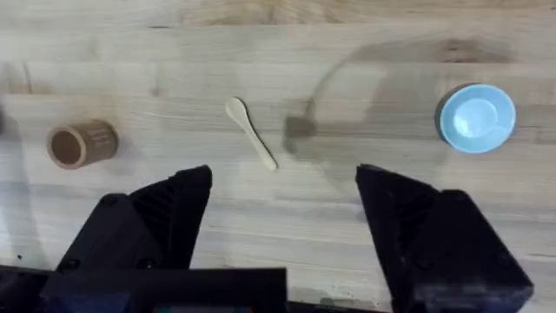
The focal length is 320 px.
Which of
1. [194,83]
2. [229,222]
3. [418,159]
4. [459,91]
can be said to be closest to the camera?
[459,91]

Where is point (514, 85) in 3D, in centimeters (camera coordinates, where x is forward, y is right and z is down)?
(36.3, 26.7, -7.6)

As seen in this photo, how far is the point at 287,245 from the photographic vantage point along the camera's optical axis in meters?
0.447

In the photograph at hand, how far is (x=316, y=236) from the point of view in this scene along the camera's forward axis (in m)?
0.438

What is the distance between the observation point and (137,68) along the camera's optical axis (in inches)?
17.01

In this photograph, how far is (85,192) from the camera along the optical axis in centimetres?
48.4

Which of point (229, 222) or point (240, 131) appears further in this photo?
point (229, 222)

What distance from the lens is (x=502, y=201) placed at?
389 mm

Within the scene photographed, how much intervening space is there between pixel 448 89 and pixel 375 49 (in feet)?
0.322

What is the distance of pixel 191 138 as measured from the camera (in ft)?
1.440

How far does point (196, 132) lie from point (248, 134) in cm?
7.3

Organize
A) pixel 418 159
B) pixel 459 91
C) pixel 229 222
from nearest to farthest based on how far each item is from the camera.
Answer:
pixel 459 91
pixel 418 159
pixel 229 222

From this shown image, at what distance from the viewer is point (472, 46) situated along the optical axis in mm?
363

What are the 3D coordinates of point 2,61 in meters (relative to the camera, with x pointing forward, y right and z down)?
(0.464, -0.408, -0.132)

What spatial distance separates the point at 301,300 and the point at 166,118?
1.060ft

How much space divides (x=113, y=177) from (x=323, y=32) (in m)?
0.362

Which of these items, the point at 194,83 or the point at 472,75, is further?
the point at 194,83

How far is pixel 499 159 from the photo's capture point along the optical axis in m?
0.381

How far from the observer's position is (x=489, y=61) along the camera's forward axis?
0.363m

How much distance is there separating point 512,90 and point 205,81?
0.372 m

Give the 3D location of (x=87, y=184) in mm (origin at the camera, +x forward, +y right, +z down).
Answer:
(481, -294, 50)

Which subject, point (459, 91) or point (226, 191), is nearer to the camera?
point (459, 91)

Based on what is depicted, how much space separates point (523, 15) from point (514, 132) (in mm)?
130
